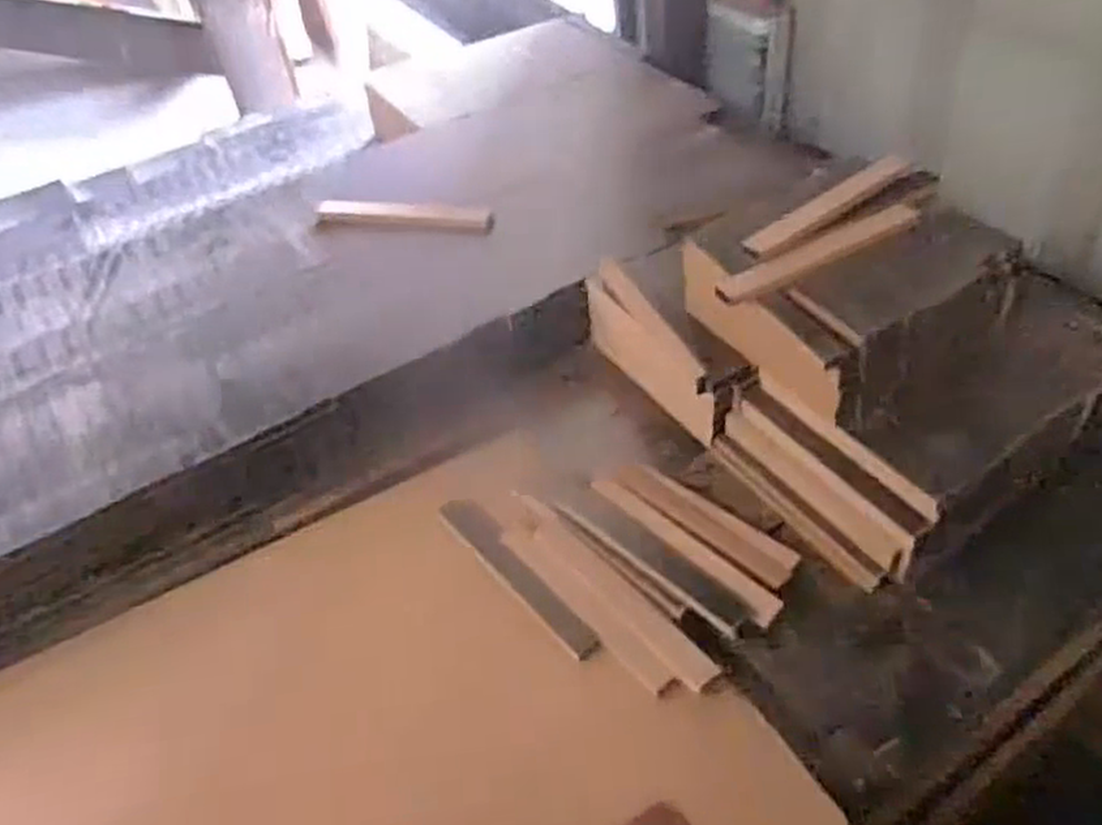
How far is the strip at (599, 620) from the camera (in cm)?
62.9
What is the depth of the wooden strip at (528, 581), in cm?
65.3
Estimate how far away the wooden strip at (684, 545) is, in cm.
64.4
